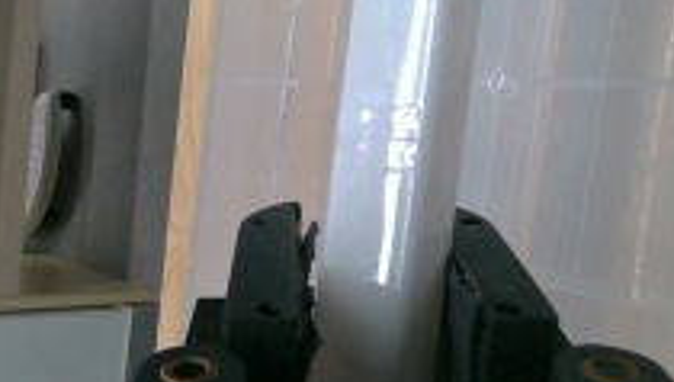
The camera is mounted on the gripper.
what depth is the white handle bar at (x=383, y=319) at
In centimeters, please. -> Roughly 9.6 centimeters from the viewpoint.
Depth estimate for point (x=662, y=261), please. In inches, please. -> It's roughly 10.8 inches from the lens.
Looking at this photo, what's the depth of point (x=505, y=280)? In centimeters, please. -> It's about 9.1 centimeters away.
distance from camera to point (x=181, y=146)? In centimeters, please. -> That's 49.6 centimeters.
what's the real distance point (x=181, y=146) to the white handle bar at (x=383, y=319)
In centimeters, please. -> Estimated: 42.1 centimeters.
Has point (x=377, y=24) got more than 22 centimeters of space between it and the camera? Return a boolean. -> false
